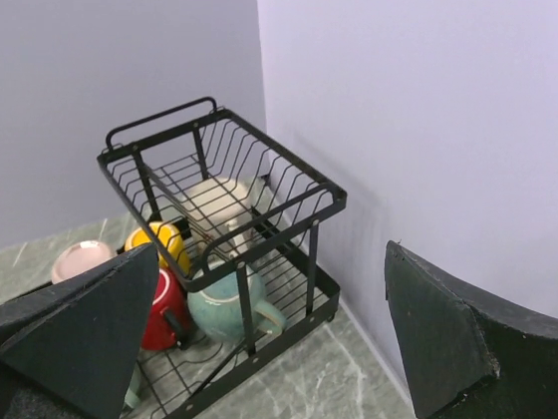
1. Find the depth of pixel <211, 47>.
0.671 meters
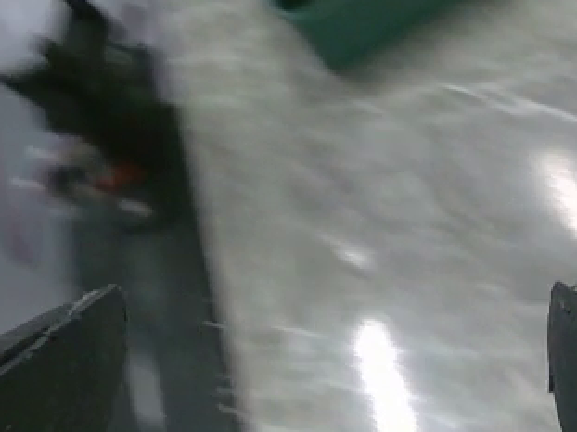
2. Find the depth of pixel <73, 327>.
0.126 meters
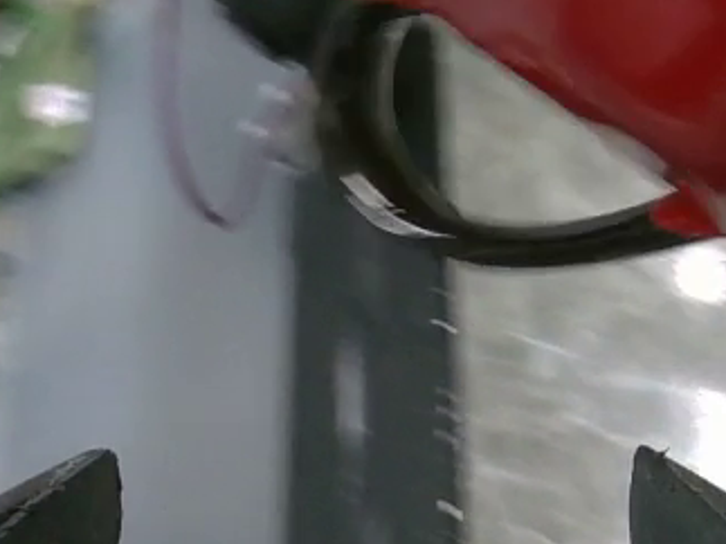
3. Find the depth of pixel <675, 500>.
0.118 meters
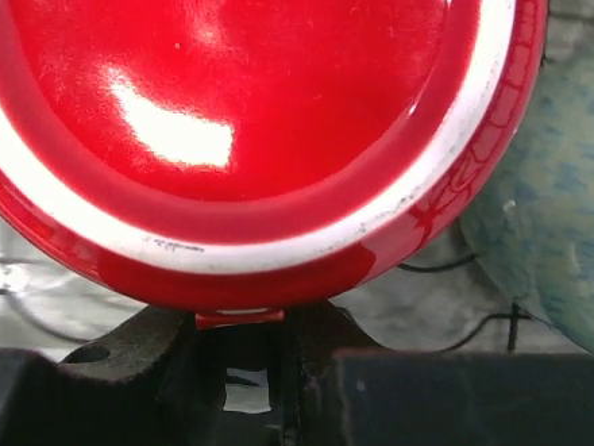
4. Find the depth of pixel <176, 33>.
0.078 meters
